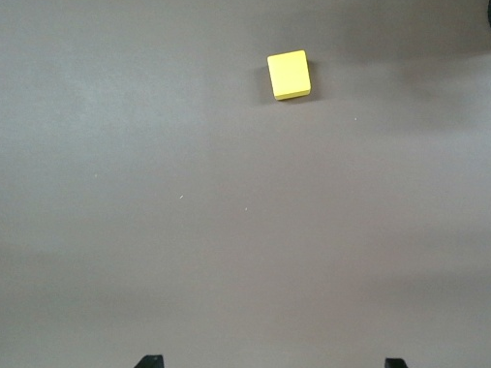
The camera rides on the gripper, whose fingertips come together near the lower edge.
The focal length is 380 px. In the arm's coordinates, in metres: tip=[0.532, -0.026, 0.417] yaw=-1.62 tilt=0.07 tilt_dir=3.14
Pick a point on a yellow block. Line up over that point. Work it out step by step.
Yellow block: pixel (288, 67)
Going straight down, the gripper lands at: (291, 219)
Error right in the picture: about -0.001 m
Error up in the picture: about 0.209 m
Picture right, in the arm's axes = (cos(yaw), sin(yaw)) = (cos(-1.62), sin(-1.62)) = (-0.049, -0.999)
Picture up, in the arm's axes = (-sin(yaw), cos(yaw)) = (0.999, -0.049)
Move = error right * picture right + error up * picture up = -0.001 * (-0.049, -0.999) + 0.209 * (0.999, -0.049) = (0.209, -0.009) m
New position = tip + move = (0.532, -0.026) + (0.209, -0.009) = (0.741, -0.035) m
Distance to move = sqrt(0.209^2 + (-0.009)^2) = 0.209 m
Lined up already (within 0.02 m)? 0.209 >= 0.02, so no
